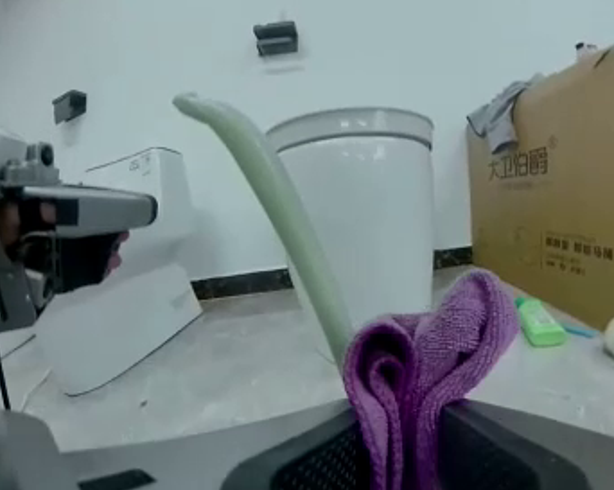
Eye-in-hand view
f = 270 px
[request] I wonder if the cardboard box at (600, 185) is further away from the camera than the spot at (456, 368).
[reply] yes
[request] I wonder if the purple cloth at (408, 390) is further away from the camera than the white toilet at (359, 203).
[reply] no
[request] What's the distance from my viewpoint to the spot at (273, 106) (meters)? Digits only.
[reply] 1.16
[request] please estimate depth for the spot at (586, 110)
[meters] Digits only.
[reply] 0.36
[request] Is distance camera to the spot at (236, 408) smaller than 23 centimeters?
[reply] no
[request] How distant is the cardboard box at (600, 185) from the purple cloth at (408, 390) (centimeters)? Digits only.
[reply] 66
